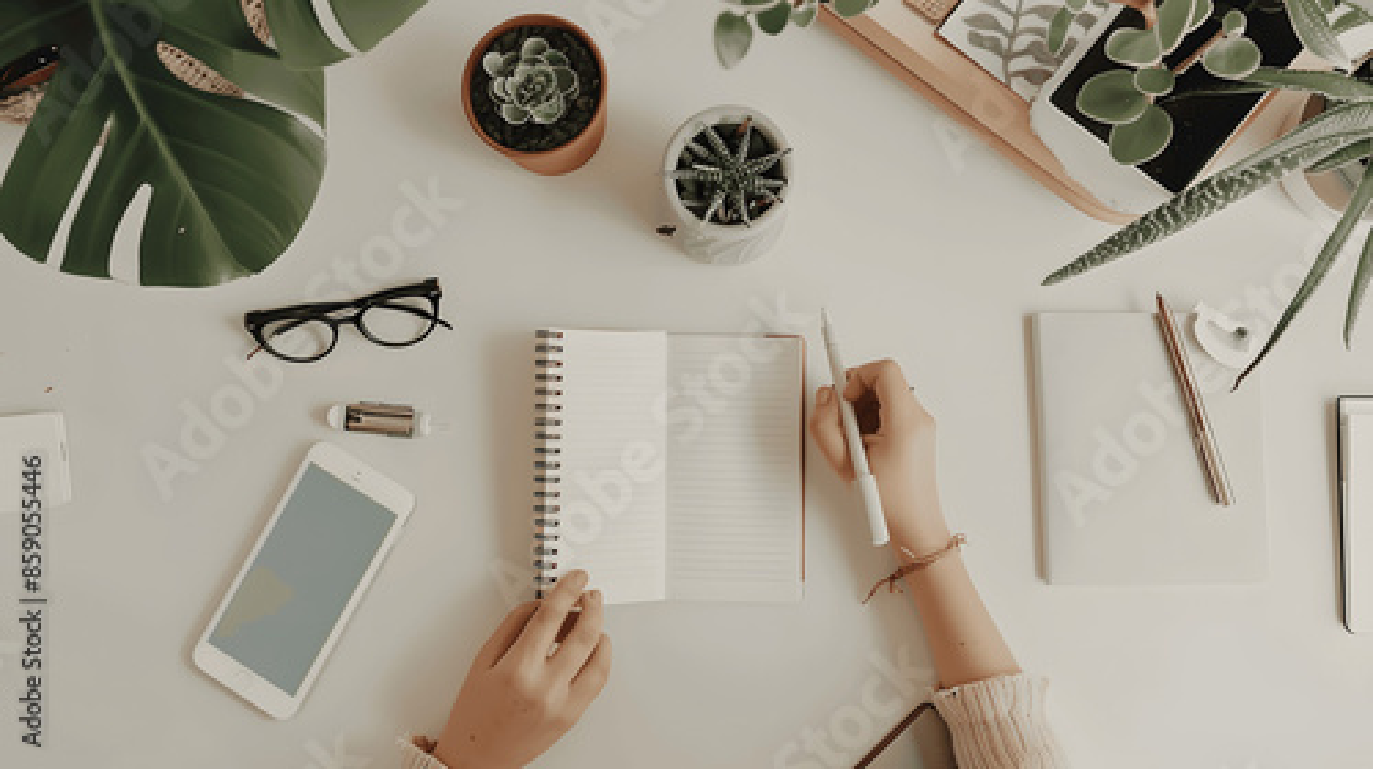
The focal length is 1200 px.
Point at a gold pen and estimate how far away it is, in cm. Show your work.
Location: (1195, 410)
Edge pixels: (1157, 295), (1226, 506)
Apparent size = sqrt((1226 - 1157)^2 + (506 - 295)^2) = 222 px
Actual size: about 13.0 cm
Depth = focal length * actual size / apparent size = 1200 * 13.0 / 222 = 70.3 cm
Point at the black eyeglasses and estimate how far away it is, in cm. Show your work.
Location: (363, 314)
Edge pixels: (254, 336), (437, 308)
Apparent size = sqrt((437 - 254)^2 + (336 - 308)^2) = 185 px
Actual size: about 11.1 cm
Depth = focal length * actual size / apparent size = 1200 * 11.1 / 185 = 72.0 cm
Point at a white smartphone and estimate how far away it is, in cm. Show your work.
Location: (303, 580)
Edge pixels: (237, 693), (369, 468)
Apparent size = sqrt((369 - 237)^2 + (693 - 468)^2) = 261 px
Actual size: about 15.4 cm
Depth = focal length * actual size / apparent size = 1200 * 15.4 / 261 = 70.8 cm
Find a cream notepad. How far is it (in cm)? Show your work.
Location: (671, 465)
Edge pixels: (539, 333), (800, 597)
Apparent size = sqrt((800 - 539)^2 + (597 - 333)^2) = 371 px
Actual size: about 21.9 cm
Depth = focal length * actual size / apparent size = 1200 * 21.9 / 371 = 70.8 cm
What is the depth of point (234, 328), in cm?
71.9
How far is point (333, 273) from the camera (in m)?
0.719
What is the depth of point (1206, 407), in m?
0.709
